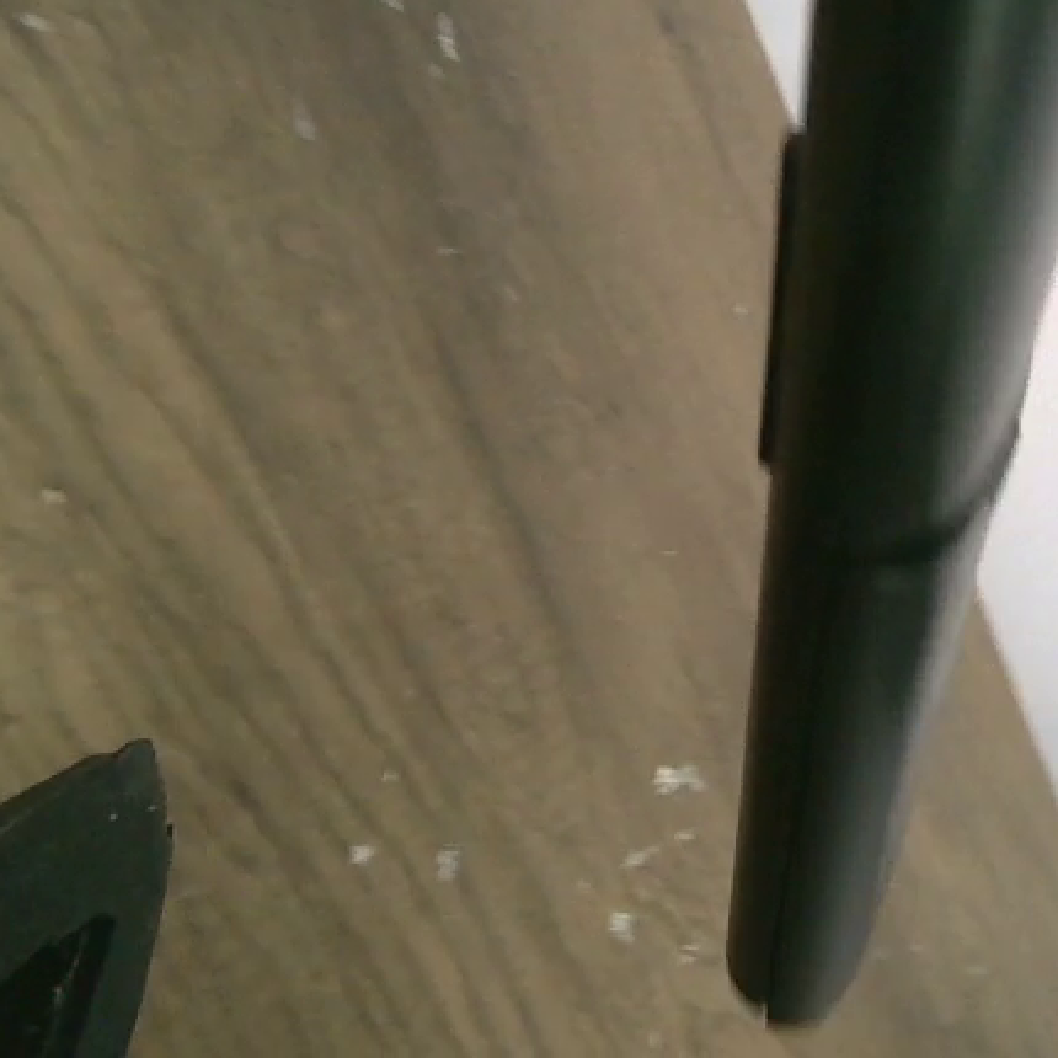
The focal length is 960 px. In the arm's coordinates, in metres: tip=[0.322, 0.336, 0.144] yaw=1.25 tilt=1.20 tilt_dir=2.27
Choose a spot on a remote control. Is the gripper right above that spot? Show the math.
Remote control: pixel (901, 444)
Going straight down, the gripper lands at: (100, 870)
Gap right in the picture ≈ -0.038 m, ignoring height (the point only appears right of the landing spot because of the viewpoint)
Gap up in the picture ≈ 0.012 m
Picture right, in the arm's axes = (cos(yaw), sin(yaw)) = (cos(1.25), sin(1.25)) = (0.315, 0.949)
Picture up, in the arm's axes = (-sin(yaw), cos(yaw)) = (-0.949, 0.315)
Move = gap right × picture right + gap up × picture up = -0.038 × (0.315, 0.949) + 0.012 × (-0.949, 0.315) = (-0.023, -0.032) m
Target = tip + move = (0.322, 0.336) + (-0.023, -0.032) = (0.299, 0.304) m
Distance to move = √((-0.023)² + (-0.032)²) = 0.039 m
Lined up (within 0.02 m)? 0.039 ≥ 0.02, so no
